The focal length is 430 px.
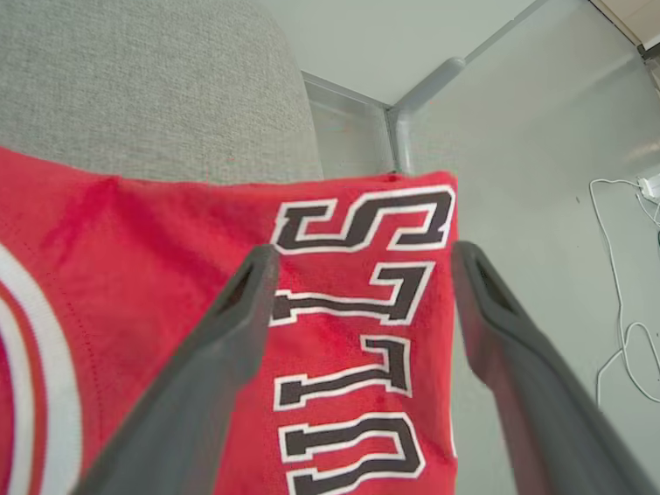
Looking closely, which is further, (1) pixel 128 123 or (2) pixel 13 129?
(1) pixel 128 123

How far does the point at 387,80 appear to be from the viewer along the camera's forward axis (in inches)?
32.19

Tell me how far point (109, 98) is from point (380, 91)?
0.728 m

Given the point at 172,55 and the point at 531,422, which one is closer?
the point at 531,422

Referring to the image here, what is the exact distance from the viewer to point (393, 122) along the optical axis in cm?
89.0

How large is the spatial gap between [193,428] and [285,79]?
0.269 meters

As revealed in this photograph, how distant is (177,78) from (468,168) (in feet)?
3.514

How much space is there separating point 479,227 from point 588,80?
1.414m

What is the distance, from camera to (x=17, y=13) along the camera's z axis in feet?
0.604

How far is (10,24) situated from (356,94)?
28.32 inches

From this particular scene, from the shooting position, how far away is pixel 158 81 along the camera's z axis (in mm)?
219

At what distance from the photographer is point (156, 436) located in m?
0.063

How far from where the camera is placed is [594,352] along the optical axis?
125.3 cm

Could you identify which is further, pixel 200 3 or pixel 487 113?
pixel 487 113

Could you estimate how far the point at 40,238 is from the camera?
0.464ft

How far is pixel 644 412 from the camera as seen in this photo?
1.310m

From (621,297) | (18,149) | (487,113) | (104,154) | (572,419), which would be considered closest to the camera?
(572,419)

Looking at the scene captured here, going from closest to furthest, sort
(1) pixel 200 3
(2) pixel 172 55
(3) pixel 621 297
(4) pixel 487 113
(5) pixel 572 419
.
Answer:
1. (5) pixel 572 419
2. (2) pixel 172 55
3. (1) pixel 200 3
4. (4) pixel 487 113
5. (3) pixel 621 297

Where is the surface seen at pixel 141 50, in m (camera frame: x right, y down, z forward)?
(-0.097, -0.102, 0.219)

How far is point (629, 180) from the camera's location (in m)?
1.903

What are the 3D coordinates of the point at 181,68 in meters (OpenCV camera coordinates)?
(-0.081, -0.097, 0.232)

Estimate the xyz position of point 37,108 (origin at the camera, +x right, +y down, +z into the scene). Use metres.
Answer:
(-0.120, -0.057, 0.176)

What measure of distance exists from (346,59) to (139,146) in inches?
24.85
